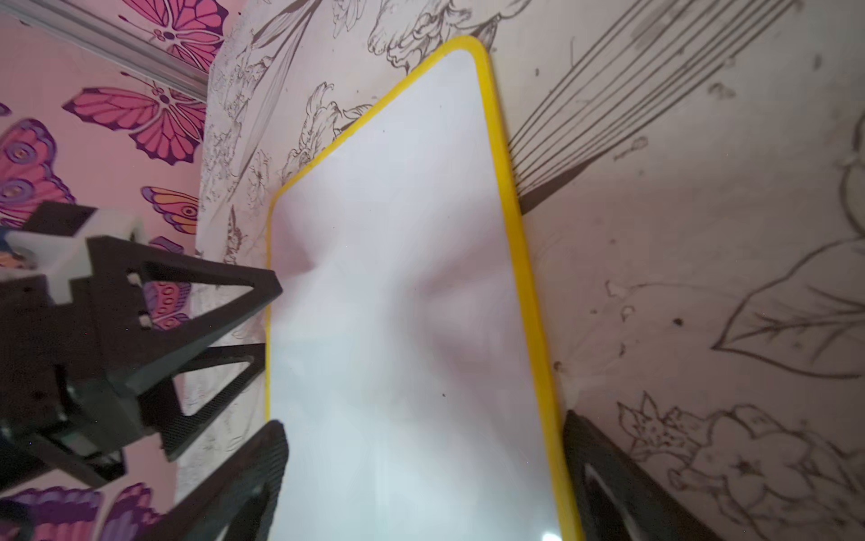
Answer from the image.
What is the lateral distance, with direction, from the gripper tips to the yellow strip? 1.6 cm to the right.
Along the approach axis, how far is the yellow strip ahead of the jaws? Close to 11.2 cm.
